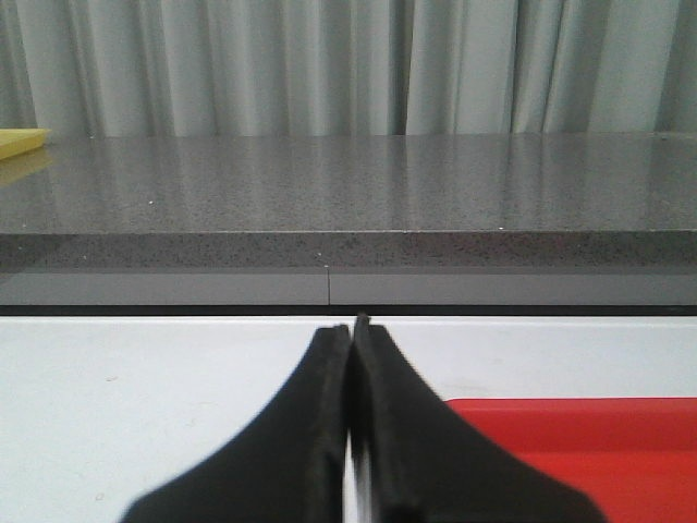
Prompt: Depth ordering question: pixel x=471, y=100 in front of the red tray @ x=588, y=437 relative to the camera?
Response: No

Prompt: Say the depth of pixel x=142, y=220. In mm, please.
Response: 595

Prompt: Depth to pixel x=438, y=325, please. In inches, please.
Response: 22

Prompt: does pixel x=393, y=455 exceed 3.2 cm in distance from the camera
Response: Yes

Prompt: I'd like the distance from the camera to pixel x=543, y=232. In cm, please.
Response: 53

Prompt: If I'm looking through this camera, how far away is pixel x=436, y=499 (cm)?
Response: 6

